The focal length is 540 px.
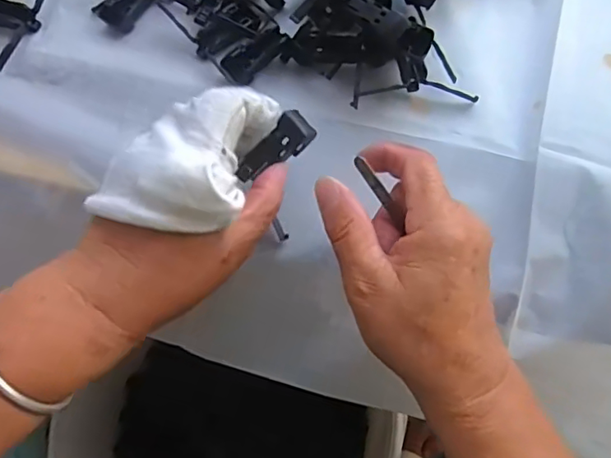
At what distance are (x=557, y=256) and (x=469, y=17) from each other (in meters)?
0.19

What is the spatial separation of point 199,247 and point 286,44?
6.40 inches

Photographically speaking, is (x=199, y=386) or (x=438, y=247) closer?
(x=438, y=247)

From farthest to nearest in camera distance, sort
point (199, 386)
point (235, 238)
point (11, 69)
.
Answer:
point (199, 386), point (11, 69), point (235, 238)

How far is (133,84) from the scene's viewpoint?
14.69 inches

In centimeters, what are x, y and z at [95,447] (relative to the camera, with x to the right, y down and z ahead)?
(-19.5, 20.5, 56.9)

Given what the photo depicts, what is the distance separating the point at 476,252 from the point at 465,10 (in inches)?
8.82

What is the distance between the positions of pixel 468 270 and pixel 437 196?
0.04 meters

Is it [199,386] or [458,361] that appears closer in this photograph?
[458,361]

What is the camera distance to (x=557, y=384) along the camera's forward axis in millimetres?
301

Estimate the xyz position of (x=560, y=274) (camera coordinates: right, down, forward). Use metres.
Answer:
(0.149, 0.027, 0.304)

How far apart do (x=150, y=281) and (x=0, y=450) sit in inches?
3.88

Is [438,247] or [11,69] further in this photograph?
[11,69]

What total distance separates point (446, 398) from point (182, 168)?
153mm

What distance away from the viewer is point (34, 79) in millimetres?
374

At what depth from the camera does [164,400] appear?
2.019 feet

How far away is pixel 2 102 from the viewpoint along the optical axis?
0.36 meters

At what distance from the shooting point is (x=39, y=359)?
10.00 inches

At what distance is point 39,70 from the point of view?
0.38 meters

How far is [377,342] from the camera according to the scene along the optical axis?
251 mm

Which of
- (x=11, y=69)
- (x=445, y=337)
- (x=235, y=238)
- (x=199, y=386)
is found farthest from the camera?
(x=199, y=386)

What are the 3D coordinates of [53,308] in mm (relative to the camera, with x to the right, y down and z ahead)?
(-107, 33, 256)

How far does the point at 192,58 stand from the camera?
37.5cm
